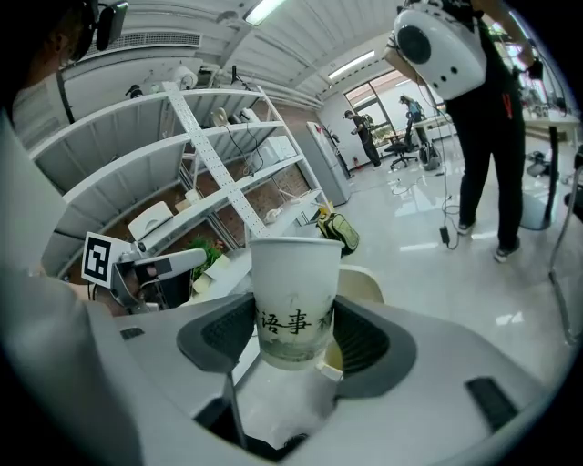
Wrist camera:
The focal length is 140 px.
Measure point 297,168 to point 367,207, straight line. Measure in cm. Roughly is fine. Number only.
140
Give a pixel on the cup, and its distance along the optical axis in cm. Not visible? Then just say "None".
294,296, 7 cm
Is point 370,238 more distant from the camera than 80 cm? Write 1 for yes and 0 for no.
1
